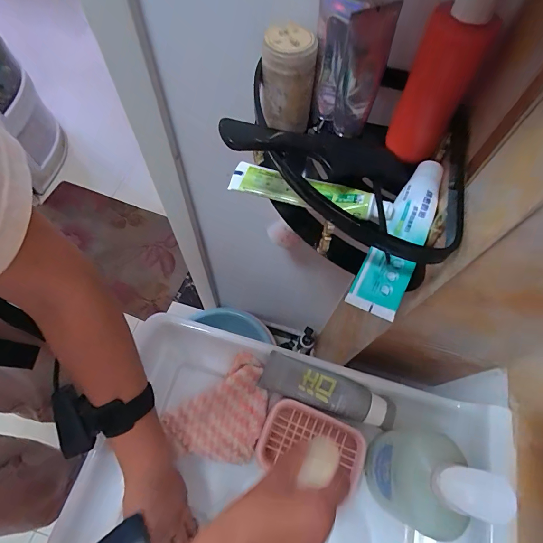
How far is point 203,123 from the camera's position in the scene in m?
0.64

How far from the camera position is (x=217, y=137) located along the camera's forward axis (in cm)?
65.0

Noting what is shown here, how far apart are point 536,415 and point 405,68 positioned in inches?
15.14

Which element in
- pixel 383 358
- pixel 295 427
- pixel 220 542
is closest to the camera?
pixel 220 542

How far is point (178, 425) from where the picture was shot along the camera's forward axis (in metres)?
0.44

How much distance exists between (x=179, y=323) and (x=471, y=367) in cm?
40.4

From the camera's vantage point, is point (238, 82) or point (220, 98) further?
point (220, 98)

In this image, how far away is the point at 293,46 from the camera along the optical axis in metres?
0.32

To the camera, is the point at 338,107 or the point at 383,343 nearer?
the point at 338,107

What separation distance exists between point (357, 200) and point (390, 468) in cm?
27.4

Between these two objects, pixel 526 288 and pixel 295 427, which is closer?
pixel 526 288

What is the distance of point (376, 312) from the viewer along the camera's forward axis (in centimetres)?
31.2

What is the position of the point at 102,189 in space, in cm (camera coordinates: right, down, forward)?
(-82.8, -40.0, 166.6)

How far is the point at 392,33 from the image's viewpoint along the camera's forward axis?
0.30 m

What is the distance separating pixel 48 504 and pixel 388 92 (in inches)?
33.94

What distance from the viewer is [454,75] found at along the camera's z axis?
1.054 feet

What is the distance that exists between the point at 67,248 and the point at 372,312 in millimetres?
285

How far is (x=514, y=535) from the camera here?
350mm

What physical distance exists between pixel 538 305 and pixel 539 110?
0.527 feet

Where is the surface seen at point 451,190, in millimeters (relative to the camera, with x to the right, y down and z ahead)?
(160, -72, 304)

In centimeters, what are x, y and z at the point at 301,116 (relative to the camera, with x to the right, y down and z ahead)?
(3.4, -17.2, 37.9)

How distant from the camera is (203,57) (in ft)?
1.69

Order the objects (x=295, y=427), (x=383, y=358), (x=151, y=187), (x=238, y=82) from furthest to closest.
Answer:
(x=151, y=187), (x=383, y=358), (x=238, y=82), (x=295, y=427)
